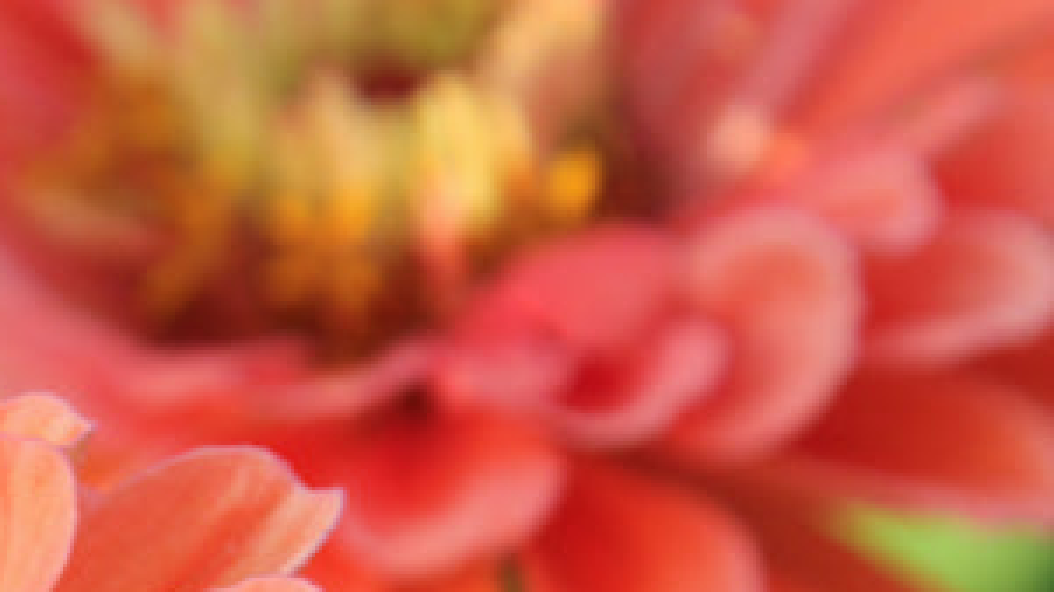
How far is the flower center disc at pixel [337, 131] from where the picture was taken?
In this image, the depth of the flower center disc at pixel [337, 131] is roughly 14.7 inches.
